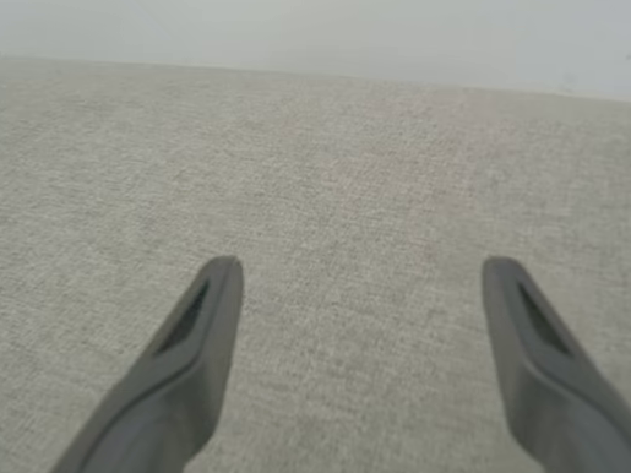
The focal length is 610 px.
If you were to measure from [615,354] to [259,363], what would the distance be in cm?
9.3

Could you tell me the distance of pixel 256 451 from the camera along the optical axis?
13.9 centimetres

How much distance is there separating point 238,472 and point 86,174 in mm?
170

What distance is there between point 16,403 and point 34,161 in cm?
15.0

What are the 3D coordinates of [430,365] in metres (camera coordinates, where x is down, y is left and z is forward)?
(0.033, -0.030, 0.152)

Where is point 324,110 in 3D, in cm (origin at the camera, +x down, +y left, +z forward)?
(-6.4, -0.5, 30.4)

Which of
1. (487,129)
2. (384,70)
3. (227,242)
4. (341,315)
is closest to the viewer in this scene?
(341,315)

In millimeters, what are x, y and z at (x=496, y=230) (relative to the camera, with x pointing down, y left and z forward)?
(-2, -61, 195)

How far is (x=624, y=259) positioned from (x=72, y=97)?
306 mm

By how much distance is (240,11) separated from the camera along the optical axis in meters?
0.54

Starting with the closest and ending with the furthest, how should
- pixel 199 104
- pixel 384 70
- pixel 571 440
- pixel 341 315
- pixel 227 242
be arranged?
pixel 571 440
pixel 341 315
pixel 227 242
pixel 199 104
pixel 384 70

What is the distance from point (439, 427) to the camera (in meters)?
0.14

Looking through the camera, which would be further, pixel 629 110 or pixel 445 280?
pixel 629 110

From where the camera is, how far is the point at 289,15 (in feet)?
1.72

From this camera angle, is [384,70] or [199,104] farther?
[384,70]

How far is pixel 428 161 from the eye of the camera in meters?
0.24

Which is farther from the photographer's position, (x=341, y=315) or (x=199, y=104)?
(x=199, y=104)

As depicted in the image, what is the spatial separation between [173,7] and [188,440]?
0.56m

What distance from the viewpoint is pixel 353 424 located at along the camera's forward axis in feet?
0.46

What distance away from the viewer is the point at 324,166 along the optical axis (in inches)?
9.69

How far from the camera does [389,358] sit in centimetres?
15.6

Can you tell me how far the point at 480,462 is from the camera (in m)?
0.13
